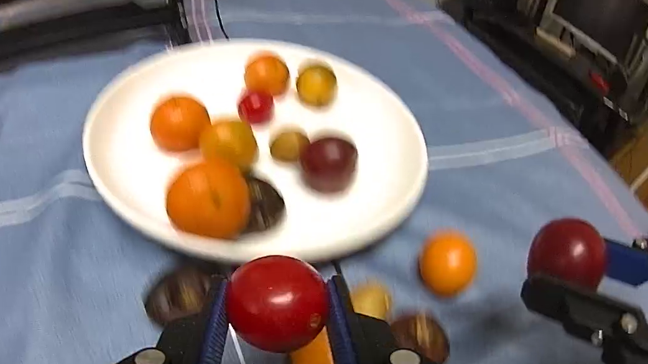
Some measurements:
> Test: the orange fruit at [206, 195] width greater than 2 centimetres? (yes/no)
yes
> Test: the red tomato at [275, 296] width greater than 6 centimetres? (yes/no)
no
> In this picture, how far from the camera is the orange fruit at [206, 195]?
Its depth is about 18.5 centimetres.
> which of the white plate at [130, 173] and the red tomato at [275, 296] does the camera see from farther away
It would be the white plate.
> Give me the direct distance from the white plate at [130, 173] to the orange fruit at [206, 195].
I'd say 10.4 centimetres.
